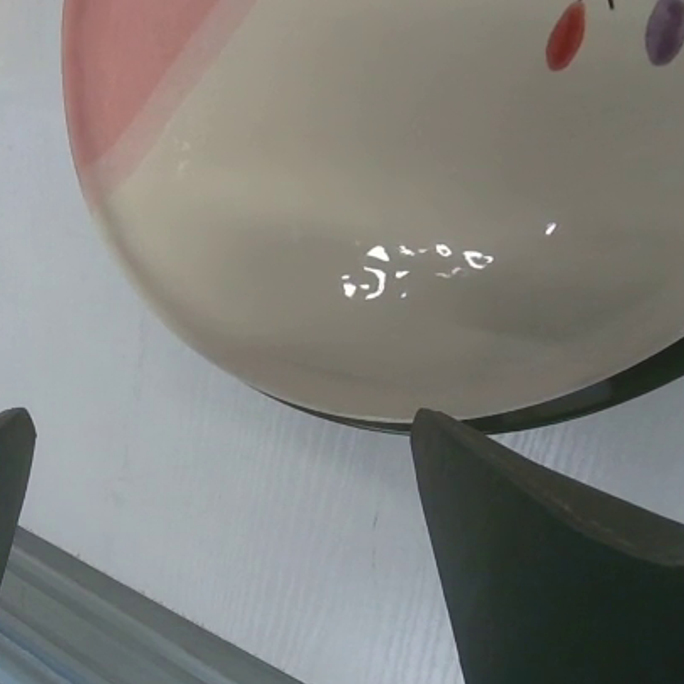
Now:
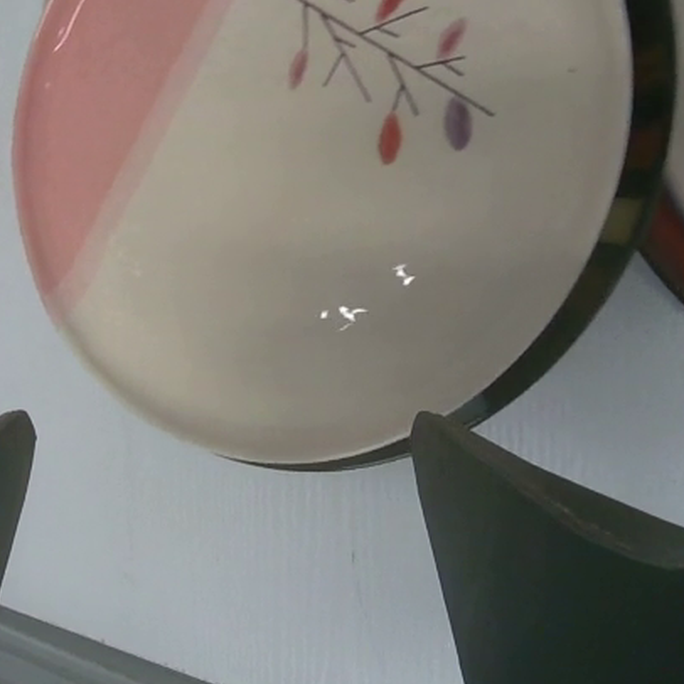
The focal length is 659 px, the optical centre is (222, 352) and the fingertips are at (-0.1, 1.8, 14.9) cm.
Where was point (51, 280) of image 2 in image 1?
[91, 153]
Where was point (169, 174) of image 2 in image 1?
[258, 45]
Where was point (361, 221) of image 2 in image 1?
[499, 141]
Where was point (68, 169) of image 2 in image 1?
[132, 18]
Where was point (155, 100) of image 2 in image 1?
out of view
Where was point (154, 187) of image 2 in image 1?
[235, 60]
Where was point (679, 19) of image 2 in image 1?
out of view
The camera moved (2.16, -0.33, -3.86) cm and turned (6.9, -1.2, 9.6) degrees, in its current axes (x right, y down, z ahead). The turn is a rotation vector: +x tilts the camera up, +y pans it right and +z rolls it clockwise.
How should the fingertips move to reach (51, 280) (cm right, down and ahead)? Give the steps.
Match in image 1: (91, 153)
Lens distortion: small
With the camera's turn undone = (91, 153) rotated by (-6.9, 1.2, -9.6) degrees = (85, 260)
Parallax in x = 85 - 51 = 34 px
Pixels from centre = 85 - 222 = -137 px
Depth = (focal length * move right - pixels from centre * move ahead) / parallax = (659 * 2.16 - (-137) * (-3.86)) / 34 = (1423.44 - 528.82) / 34 = 894.62 / 34 = 26.3 cm
Right of the camera = (x - centre x) * depth / focal length = (51 - 222) * 26.3 / 659 = -6.8 cm
Down from the camera = (y - centre y) * depth / focal length = (280 - 352) * 26.3 / 659 = -2.9 cm
Offset = (right, down, depth) - fingertips = (-6.8, -2.9, 26.3) - (-0.1, 1.8, 14.9) = (-6.7, -4.7, 11.4) cm
If I closed now, would that point be between the fingertips? no
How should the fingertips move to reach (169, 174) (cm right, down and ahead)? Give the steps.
Match in image 1: (258, 45)
Lens distortion: small
With the camera's turn undone = (258, 45) rotated by (-6.9, 1.2, -9.6) degrees = (227, 134)
Parallax in x = 227 - 169 = 58 px
Pixels from centre = 227 - 222 = 5 px
Depth = (focal length * move right - pixels from centre * move ahead) / parallax = (659 * 2.16 - 5 * (-3.86)) / 58 = (1423.44 - (-19.3)) / 58 = 1442.74 / 58 = 24.9 cm
Right of the camera = (x - centre x) * depth / focal length = (169 - 222) * 24.9 / 659 = -2.0 cm
Down from the camera = (y - centre y) * depth / focal length = (174 - 352) * 24.9 / 659 = -6.7 cm
Offset = (right, down, depth) - fingertips = (-2.0, -6.7, 24.9) - (-0.1, 1.8, 14.9) = (-1.9, -8.5, 10.0) cm
If I closed now, would that point be between the fingertips? no
